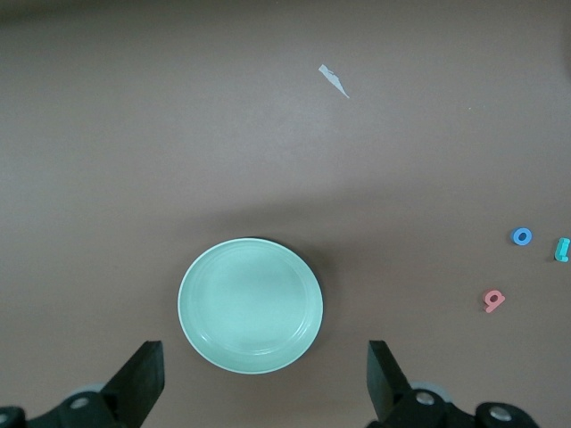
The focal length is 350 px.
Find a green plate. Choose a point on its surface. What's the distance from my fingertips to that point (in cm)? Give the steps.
Where the fingertips would meet: at (266, 348), depth ≈ 16.4 cm
Green plate: at (251, 300), depth ≈ 49.0 cm
Ahead = object depth - fingertip depth = 49.0 - 16.4 = 32.6 cm
Right of the fingertips ≈ -4.2 cm
Down from the fingertips ≈ 5.6 cm
Total distance = √(ahead² + right² + down²) = √(32.6² + (-4.2)² + 5.6²) = 33.3 cm
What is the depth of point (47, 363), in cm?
51.6
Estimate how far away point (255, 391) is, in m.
0.520
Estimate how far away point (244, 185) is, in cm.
46.9
